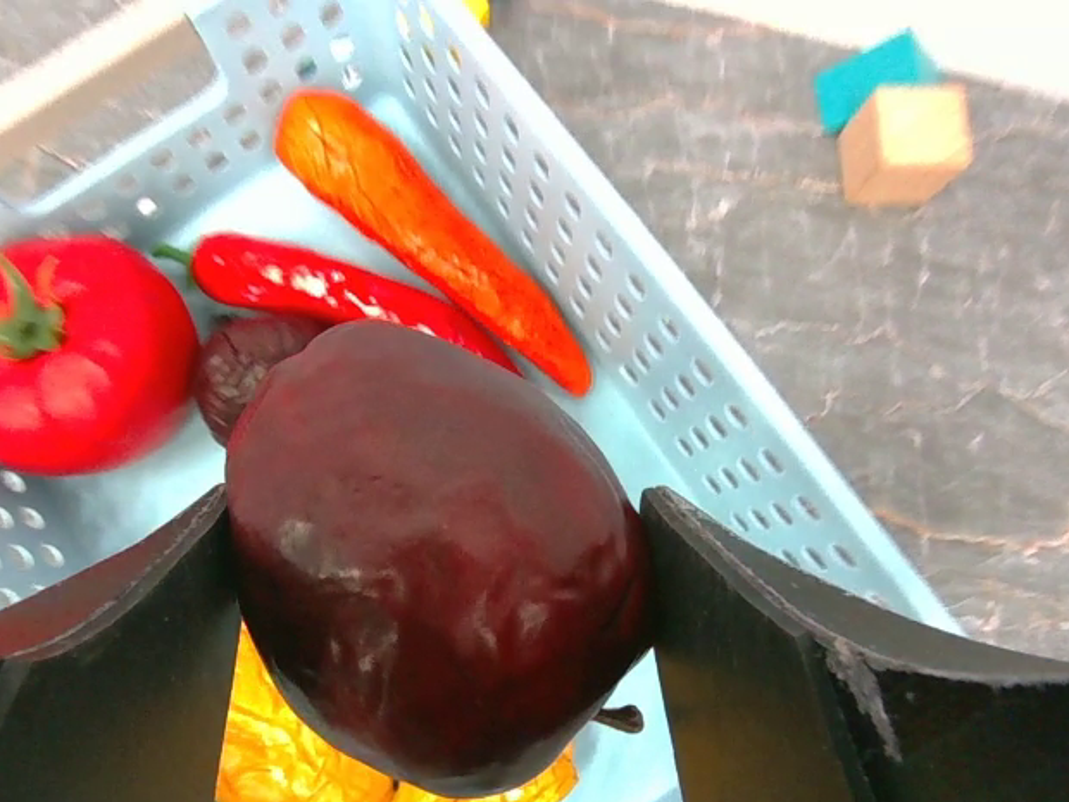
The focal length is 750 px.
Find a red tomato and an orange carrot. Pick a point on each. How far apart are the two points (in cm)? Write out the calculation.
Red tomato: at (57, 323), depth: about 21.9 cm
Orange carrot: at (342, 154), depth: about 25.3 cm
Difference in the image plane: about 10.0 cm
Depth difference = 25.3 - 21.9 = 3.4 cm
Total distance = sqrt(difference in the image plane^2 + depth difference^2) = sqrt(10.0^2 + 3.4^2) = 10.6 cm
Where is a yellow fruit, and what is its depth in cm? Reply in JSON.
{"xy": [292, 783], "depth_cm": 22.2}
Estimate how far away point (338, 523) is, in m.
0.110
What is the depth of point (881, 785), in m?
0.063
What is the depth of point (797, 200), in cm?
28.4
